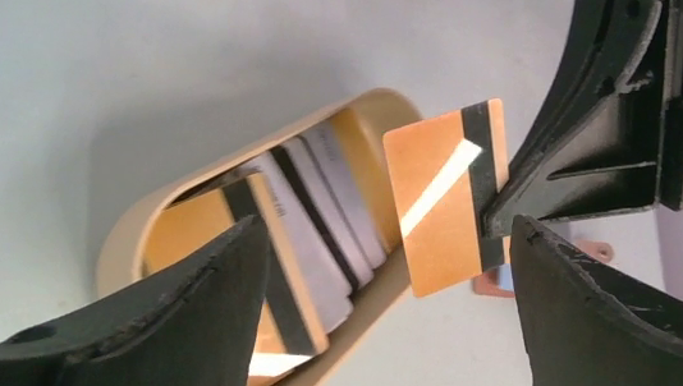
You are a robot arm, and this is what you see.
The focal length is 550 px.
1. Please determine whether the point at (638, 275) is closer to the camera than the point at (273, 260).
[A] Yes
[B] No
B
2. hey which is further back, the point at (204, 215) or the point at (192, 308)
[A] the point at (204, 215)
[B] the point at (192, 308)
A
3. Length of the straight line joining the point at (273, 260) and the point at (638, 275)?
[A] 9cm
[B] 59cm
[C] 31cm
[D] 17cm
B
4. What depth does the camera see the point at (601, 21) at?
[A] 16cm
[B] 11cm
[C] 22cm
C
